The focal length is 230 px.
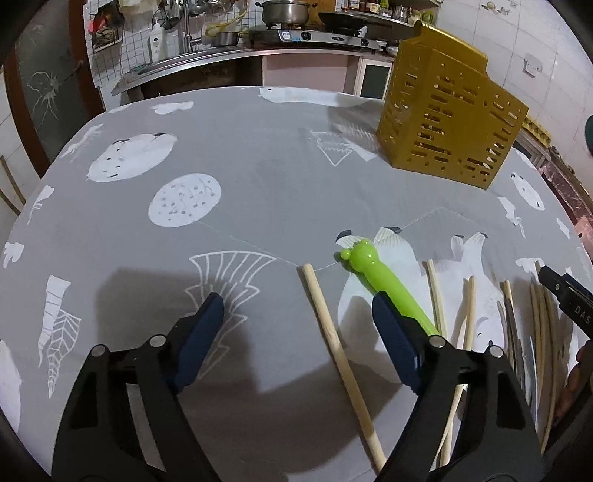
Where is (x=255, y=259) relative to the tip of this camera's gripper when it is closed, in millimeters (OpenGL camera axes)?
(-25, 21, -6)

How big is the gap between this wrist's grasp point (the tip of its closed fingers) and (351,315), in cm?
3.4

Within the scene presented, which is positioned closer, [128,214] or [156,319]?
[156,319]

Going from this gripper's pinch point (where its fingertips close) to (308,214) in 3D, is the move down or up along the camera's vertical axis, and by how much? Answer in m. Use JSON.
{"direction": "up", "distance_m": 0.050}

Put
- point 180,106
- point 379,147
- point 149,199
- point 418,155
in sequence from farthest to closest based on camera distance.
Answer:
point 180,106 → point 379,147 → point 418,155 → point 149,199

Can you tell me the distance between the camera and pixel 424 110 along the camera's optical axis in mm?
158

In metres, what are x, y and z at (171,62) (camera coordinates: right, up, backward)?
(-0.560, 0.778, -0.681)

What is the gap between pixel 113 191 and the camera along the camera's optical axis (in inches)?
6.43

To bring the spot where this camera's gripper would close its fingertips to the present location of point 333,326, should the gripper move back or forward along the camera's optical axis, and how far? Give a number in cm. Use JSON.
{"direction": "back", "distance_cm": 1.8}

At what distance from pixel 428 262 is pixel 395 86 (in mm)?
184

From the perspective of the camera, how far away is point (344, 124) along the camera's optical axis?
0.824 feet

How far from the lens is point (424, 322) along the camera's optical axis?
4.35 inches

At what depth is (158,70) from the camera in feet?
1.817

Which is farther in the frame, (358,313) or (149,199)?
(149,199)

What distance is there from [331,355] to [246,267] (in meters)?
0.070

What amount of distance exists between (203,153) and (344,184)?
137mm

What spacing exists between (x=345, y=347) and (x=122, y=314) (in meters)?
0.133

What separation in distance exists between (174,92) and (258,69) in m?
0.366

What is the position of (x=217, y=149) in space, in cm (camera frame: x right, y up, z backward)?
(-7.7, 8.5, -20.3)

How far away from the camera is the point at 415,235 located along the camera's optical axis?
0.519 ft

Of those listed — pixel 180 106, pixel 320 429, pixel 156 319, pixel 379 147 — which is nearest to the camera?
pixel 320 429

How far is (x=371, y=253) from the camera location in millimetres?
134

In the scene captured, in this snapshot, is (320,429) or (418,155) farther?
(418,155)

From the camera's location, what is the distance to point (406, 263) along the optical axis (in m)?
0.143

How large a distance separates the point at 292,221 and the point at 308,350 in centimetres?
8.5

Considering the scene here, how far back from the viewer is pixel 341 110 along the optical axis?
10.81 inches

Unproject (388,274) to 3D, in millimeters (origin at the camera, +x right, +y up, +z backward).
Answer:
(55, -22, -127)
